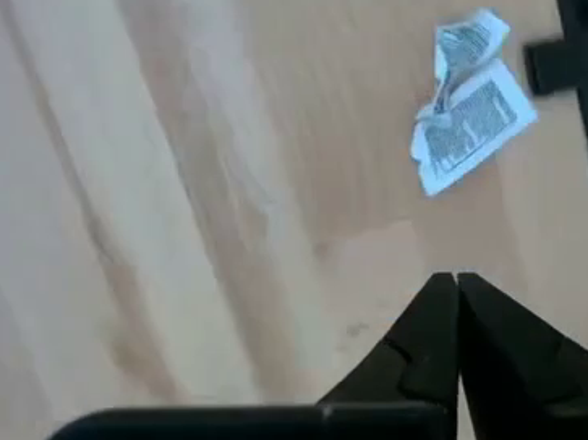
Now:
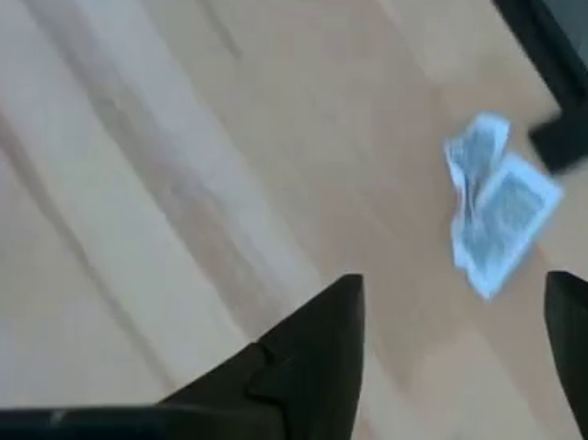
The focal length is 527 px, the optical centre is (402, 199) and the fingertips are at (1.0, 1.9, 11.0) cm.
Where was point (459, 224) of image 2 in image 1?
[427, 112]
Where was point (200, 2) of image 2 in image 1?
out of view
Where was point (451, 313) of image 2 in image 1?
[390, 201]
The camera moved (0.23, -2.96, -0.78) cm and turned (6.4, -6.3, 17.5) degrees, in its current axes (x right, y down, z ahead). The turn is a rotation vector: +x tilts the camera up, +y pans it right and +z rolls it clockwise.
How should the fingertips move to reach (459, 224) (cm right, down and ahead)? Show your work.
In image 1: (427, 112)
Lens distortion: small
Corrected for the turn = (427, 112) rotated by (-6.4, 6.3, -17.5) degrees = (466, 158)
Parallax in y = 158 - 224 = -66 px
Pixels from centre = 158 - 199 = -41 px
Depth = (focal length · move down - pixels from centre · move ahead) / parallax = (527 · (-2.96) - (-41) · (-0.78)) / (-66) = (-1559.92 - 31.98) / (-66) = -1591.9 / (-66) = 24.1 cm
Right of the camera = (x - centre x) · depth / focal length = (459 - 402) · 24.1 / 527 = 2.6 cm
Down from the camera = (y - centre y) · depth / focal length = (224 - 199) · 24.1 / 527 = 1.1 cm
Offset = (right, down, depth) - fingertips = (2.6, 1.1, 24.1) - (1.0, 1.9, 11.0) = (1.6, -0.8, 13.1) cm
If I closed now, would that point be between the fingertips? no
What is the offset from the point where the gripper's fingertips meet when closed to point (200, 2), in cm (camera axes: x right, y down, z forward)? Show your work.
In image 1: out of view, so can't triangulate
Depth ≈ 24.2 cm
Right of the camera ≈ -9.4 cm
Down from the camera ≈ -9.2 cm
Offset = (right, down, depth) - fingertips = (-9.4, -9.2, 24.2) - (1.0, 1.9, 11.0) = (-10.4, -11.1, 13.2) cm
If I closed now, would that point be between the fingertips? no
